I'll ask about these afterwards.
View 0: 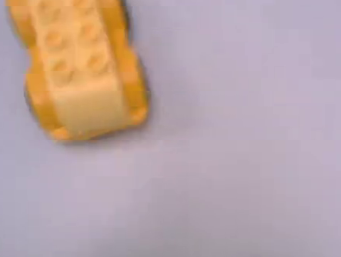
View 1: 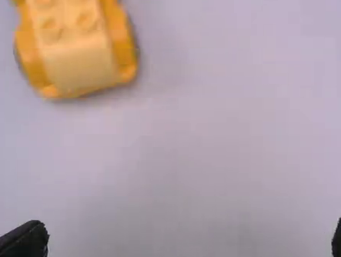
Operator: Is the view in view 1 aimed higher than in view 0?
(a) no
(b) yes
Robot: (a)
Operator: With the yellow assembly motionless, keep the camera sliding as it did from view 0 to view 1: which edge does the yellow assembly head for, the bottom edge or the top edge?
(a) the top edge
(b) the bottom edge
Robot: (a)
